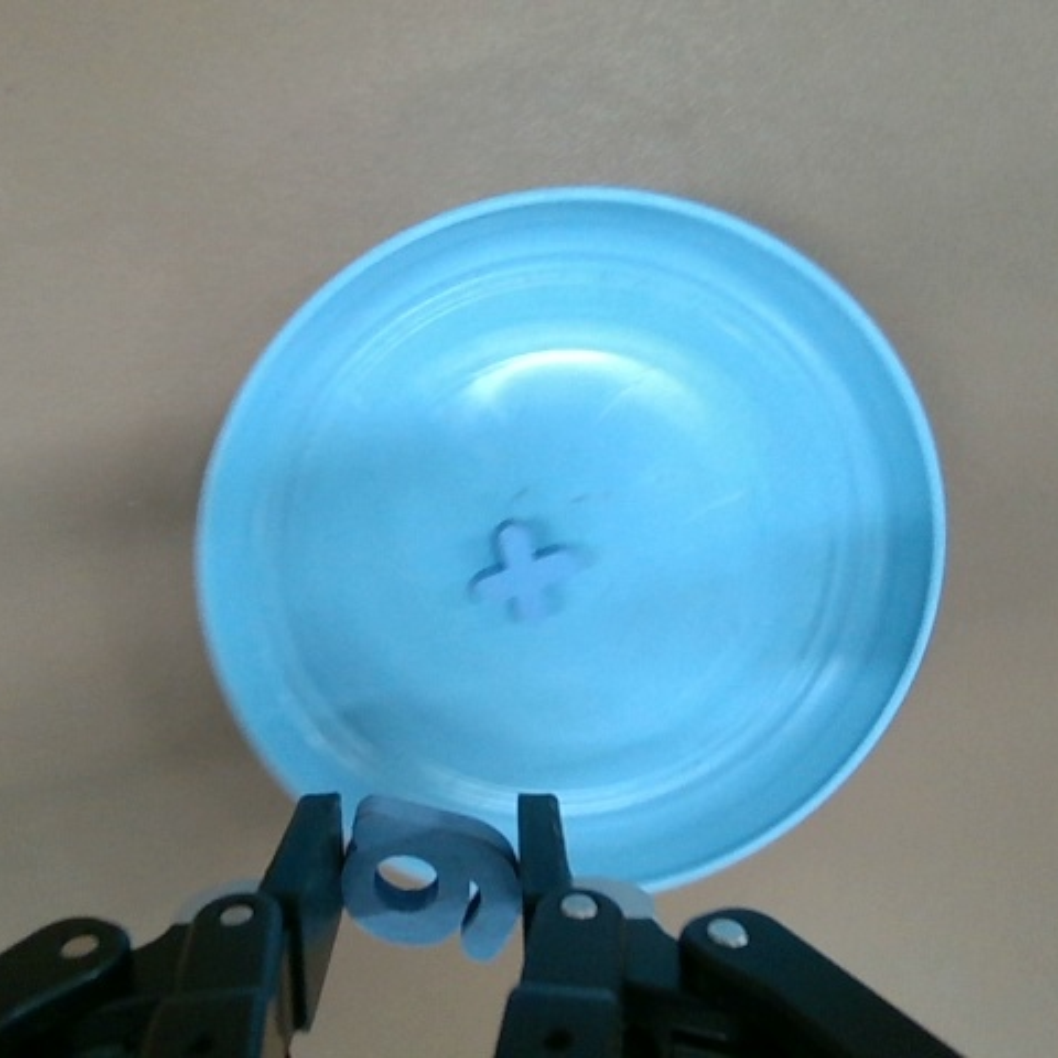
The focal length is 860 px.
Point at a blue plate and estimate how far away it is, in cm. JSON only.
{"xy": [574, 505], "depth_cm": 23.8}
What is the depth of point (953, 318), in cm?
23.2
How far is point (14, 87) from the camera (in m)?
0.212
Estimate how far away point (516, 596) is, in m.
0.241
